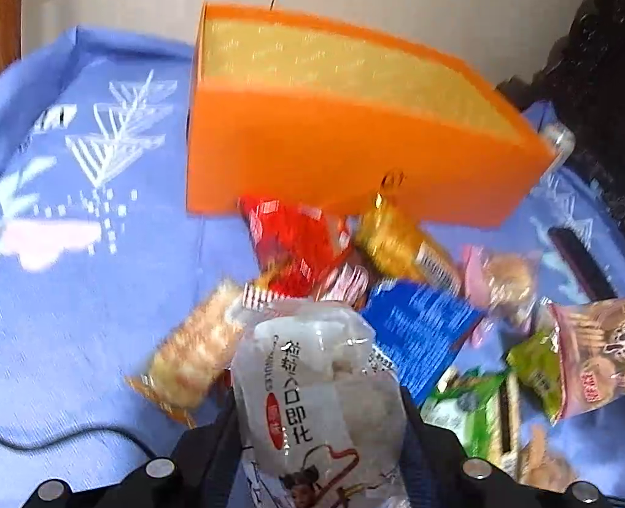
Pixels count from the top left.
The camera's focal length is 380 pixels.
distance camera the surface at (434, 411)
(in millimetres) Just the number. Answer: 188
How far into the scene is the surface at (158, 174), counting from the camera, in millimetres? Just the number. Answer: 312
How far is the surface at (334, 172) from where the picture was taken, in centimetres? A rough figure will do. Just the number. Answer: 29
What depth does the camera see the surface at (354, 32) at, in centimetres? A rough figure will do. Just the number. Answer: 40
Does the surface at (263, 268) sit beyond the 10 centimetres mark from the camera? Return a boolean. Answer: True
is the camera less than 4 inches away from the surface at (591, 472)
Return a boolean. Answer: False
